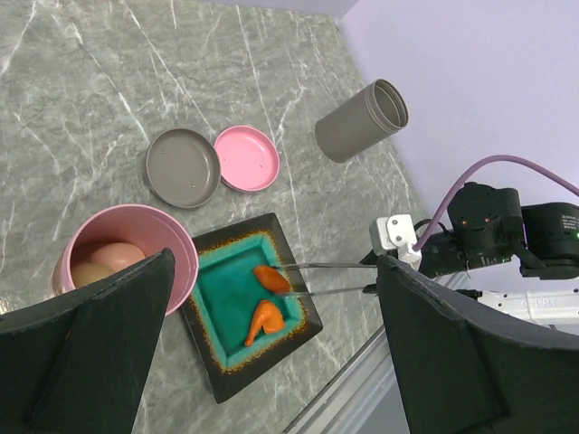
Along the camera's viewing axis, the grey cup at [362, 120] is 645mm out.
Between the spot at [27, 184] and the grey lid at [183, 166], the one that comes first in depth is the spot at [27, 184].
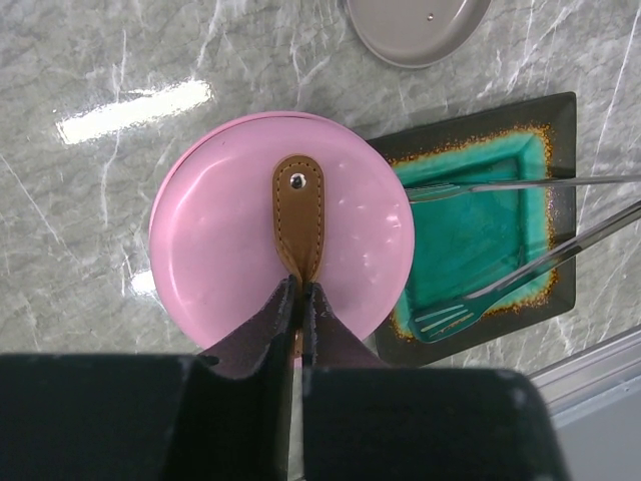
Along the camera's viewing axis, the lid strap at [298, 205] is 142mm out.
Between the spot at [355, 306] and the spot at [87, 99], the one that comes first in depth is the spot at [355, 306].
